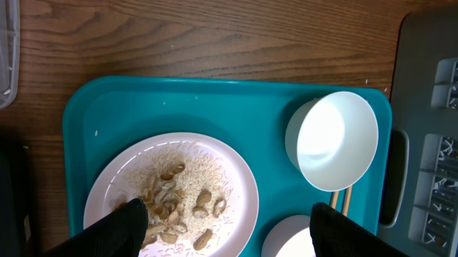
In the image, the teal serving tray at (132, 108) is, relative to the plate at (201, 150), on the left.
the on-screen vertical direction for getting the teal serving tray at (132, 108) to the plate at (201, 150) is down
